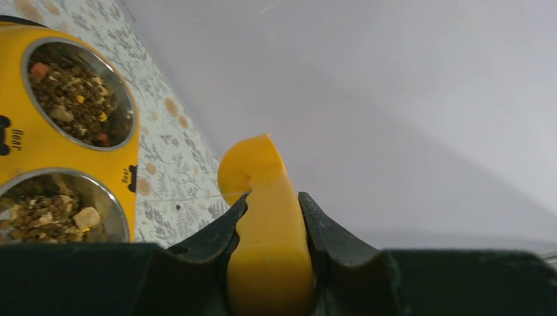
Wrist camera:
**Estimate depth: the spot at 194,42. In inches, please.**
Relative to the camera, the spot at 194,42 sits at a depth of 21.8 inches.

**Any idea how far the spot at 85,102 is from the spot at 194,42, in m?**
The segment joining the spot at 85,102 and the spot at 194,42 has a length of 0.272 meters.

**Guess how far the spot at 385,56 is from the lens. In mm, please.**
In camera coordinates, the spot at 385,56 has a depth of 550 millimeters.

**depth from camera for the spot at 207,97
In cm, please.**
Seen from the camera, the spot at 207,97 lies at a depth of 62.0 centimeters.

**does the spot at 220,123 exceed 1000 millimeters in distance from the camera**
No.

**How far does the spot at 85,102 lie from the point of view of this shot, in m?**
The spot at 85,102 lies at roughly 0.347 meters from the camera.

